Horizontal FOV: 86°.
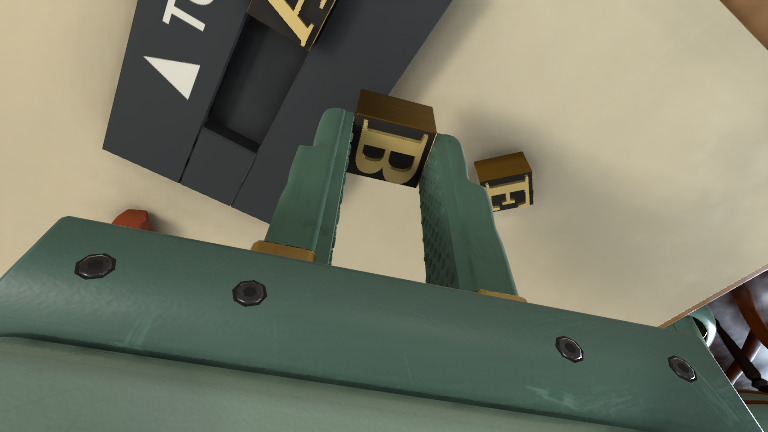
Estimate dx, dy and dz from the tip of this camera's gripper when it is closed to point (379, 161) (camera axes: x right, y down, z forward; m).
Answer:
(-0.003, 0.006, -0.006)

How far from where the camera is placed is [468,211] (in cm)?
11.1

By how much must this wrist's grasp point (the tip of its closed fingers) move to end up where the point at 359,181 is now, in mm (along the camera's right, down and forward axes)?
(-16, 5, 100)

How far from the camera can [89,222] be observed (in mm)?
62

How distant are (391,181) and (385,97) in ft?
0.10

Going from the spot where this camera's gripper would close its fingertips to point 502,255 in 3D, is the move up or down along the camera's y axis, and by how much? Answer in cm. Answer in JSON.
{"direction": "down", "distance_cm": 3.5}

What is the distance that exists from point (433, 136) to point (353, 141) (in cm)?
2.7

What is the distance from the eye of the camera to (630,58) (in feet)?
0.67

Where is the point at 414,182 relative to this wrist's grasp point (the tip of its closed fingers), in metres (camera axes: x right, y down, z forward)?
(0.010, 0.013, 0.001)

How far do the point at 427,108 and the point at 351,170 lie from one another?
0.04 metres

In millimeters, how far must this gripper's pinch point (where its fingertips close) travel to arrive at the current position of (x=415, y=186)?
18

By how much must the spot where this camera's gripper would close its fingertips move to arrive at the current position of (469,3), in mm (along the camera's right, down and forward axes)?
(37, -71, 38)

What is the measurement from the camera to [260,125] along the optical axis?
219 millimetres

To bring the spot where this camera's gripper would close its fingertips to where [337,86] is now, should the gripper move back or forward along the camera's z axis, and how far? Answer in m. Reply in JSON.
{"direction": "forward", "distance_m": 0.043}

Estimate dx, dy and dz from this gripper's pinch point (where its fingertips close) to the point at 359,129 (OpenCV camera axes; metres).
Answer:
(-0.010, -0.004, -0.012)

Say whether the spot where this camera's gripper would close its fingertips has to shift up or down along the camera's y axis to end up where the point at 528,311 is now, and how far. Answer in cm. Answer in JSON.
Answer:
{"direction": "down", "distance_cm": 4.2}

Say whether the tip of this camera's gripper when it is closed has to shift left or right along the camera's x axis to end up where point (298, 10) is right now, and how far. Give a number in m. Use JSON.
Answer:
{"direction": "left", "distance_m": 0.035}

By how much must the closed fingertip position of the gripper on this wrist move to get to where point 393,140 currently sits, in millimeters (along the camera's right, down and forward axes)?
(2, 0, -11)

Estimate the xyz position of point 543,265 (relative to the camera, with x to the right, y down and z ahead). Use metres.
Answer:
(0.113, 0.035, 0.294)

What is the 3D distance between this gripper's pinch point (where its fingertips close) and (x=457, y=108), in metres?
0.09
